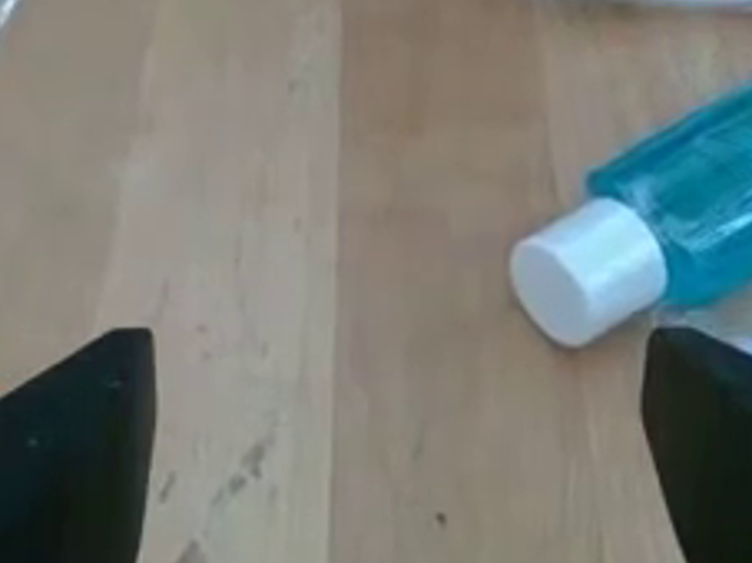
To shove the small blue bottle @ [740, 180] toward the middle of the image, which side of it do you press on, right or left? Answer: Right
If the column index for the white cap @ [588, 263] were accidentally copied from the small blue bottle @ [740, 180], would it be too small or too large, with columns numbered left to right? Answer: Too large
